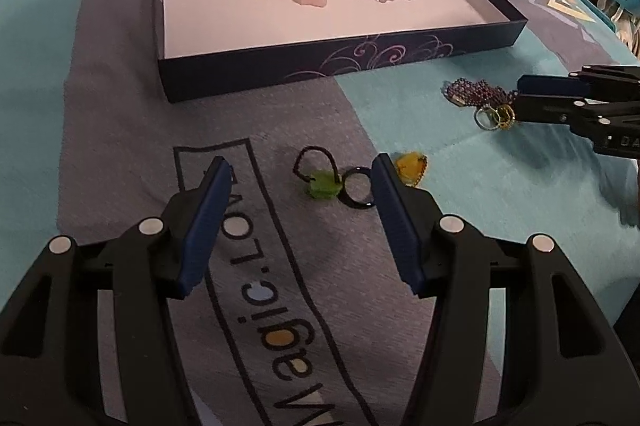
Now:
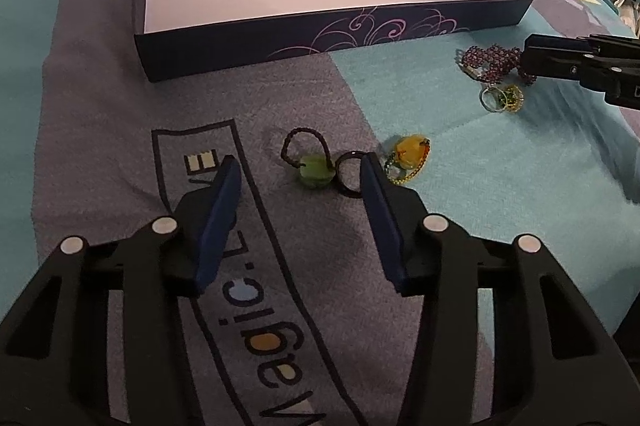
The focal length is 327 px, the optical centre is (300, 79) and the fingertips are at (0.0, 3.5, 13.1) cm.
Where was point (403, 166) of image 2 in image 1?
[403, 180]
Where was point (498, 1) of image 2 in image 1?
[494, 25]
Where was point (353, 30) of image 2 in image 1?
[358, 56]
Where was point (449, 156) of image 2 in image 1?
[446, 171]
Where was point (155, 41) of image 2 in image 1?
[175, 65]
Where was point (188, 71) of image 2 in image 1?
[205, 93]
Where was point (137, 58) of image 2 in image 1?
[157, 80]
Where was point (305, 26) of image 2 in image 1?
[313, 53]
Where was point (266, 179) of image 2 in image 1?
[279, 192]
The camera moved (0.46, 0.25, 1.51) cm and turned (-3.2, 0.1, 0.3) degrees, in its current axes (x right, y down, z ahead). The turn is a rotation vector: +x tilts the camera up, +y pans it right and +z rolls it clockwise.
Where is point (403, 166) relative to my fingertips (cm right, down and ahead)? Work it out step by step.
In image 1: (403, 180)
Lens distortion: small
Without the rotation = (403, 180) rotated by (3.2, -0.1, -0.3) degrees = (401, 160)
Shift in y = 160 - 166 = -6 px, too small to triangulate
Depth ≈ 13.7 cm
Right of the camera ≈ 4.6 cm
Down from the camera ≈ 3.9 cm
Offset = (right, down, depth) - fingertips = (4.6, 3.9, 13.7) - (0.0, 3.5, 13.1) = (4.6, 0.4, 0.6) cm
Between the fingers? maybe
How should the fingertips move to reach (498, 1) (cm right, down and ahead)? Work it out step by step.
In image 1: (494, 25)
Lens distortion: too large to triangulate
Depth ≈ 20.6 cm
Right of the camera ≈ 14.8 cm
Down from the camera ≈ -5.8 cm
Offset = (right, down, depth) - fingertips = (14.8, -5.8, 20.6) - (0.0, 3.5, 13.1) = (14.8, -9.3, 7.5) cm
Between the fingers? no
